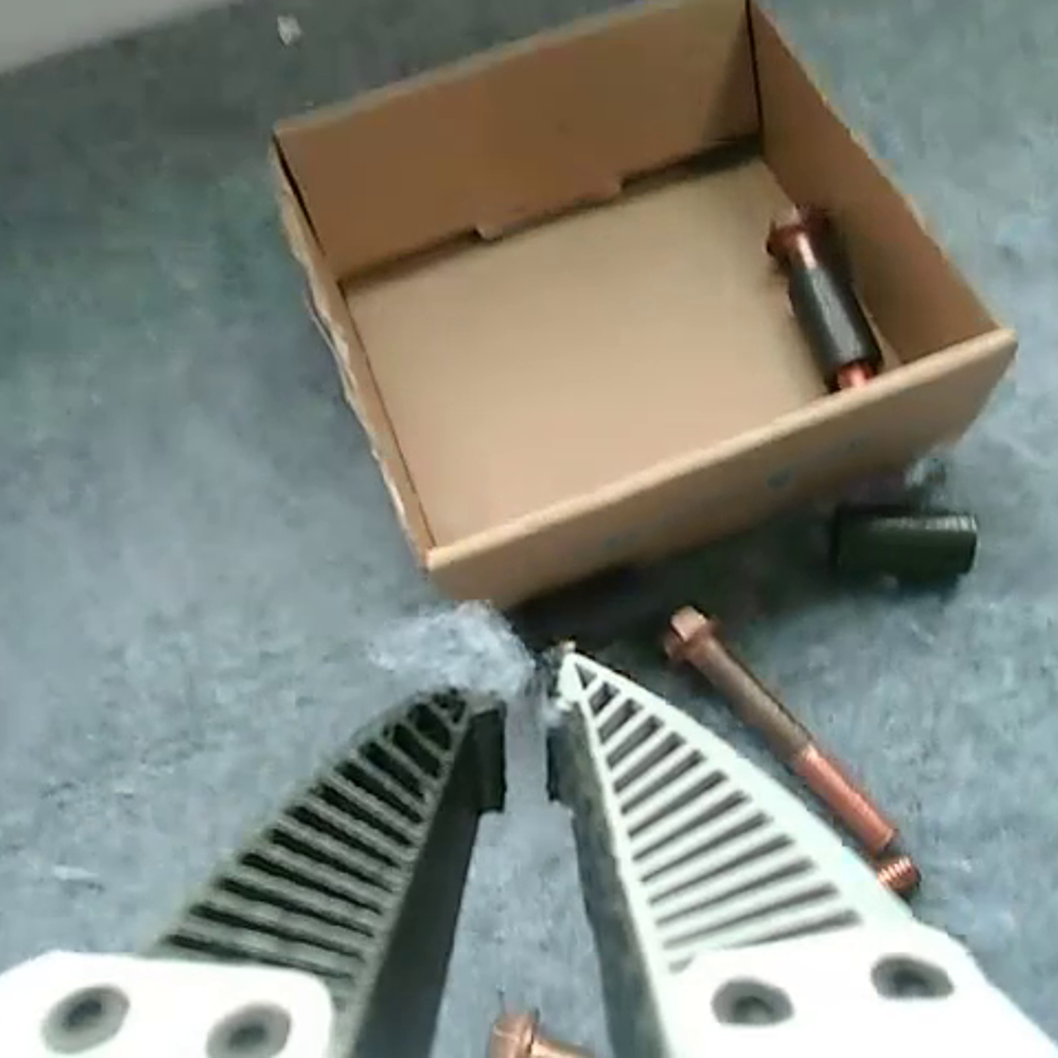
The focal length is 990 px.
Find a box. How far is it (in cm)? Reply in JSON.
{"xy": [715, 472], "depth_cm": 23.3}
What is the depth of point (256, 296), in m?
0.33
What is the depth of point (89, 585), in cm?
28.9
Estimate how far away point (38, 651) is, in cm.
28.2
